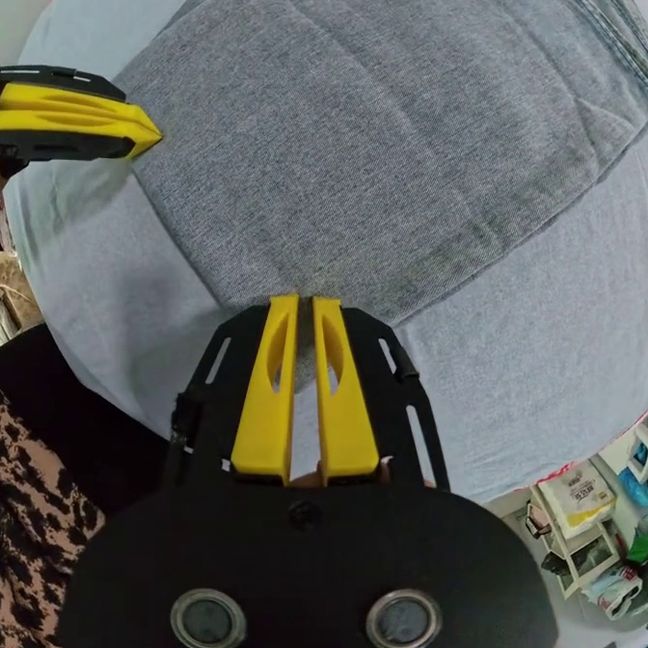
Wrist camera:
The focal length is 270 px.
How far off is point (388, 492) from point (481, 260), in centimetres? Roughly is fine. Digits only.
15
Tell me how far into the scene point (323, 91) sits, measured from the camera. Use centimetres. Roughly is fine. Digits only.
13
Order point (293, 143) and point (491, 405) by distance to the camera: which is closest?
point (293, 143)
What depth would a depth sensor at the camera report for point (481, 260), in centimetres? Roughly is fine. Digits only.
15
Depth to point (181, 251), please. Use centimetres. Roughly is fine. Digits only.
19
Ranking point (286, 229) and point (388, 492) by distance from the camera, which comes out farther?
point (286, 229)
